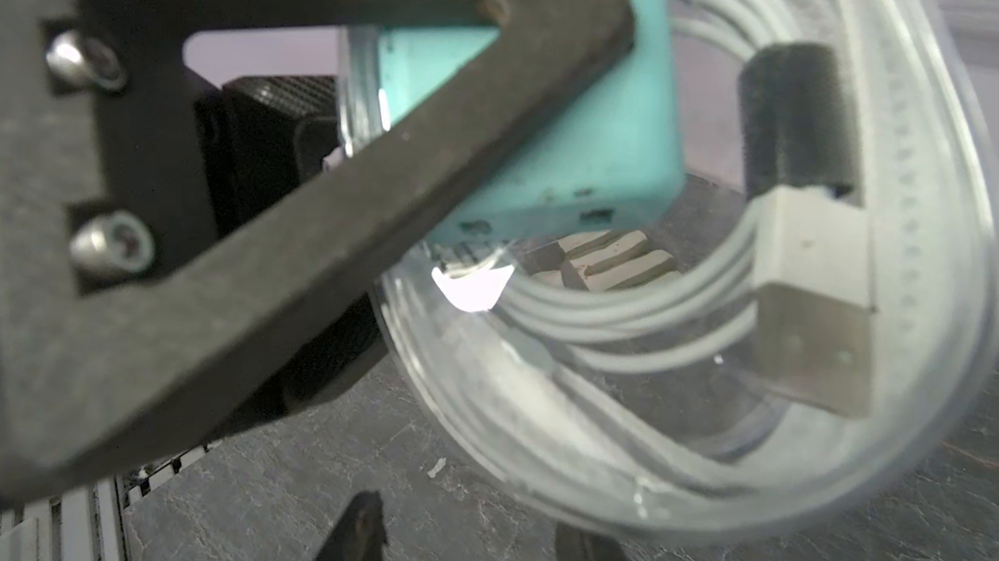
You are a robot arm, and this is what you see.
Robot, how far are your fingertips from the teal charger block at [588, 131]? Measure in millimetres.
68 millimetres
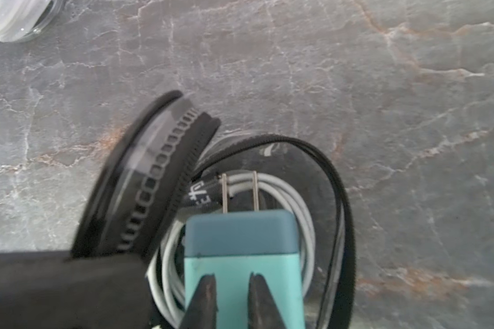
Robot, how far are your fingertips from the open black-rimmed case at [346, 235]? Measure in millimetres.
61 millimetres
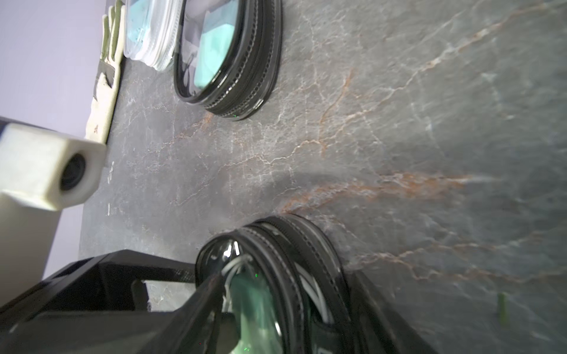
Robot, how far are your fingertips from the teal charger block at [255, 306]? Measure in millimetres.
17 millimetres
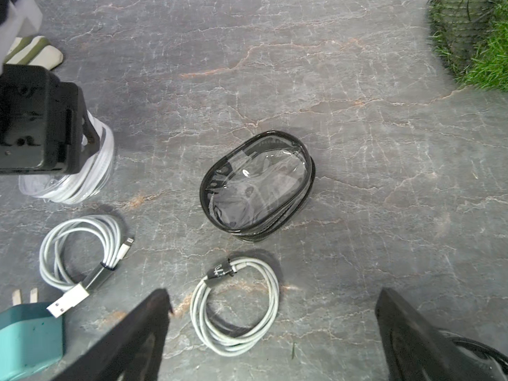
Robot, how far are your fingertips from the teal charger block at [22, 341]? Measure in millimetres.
216 millimetres
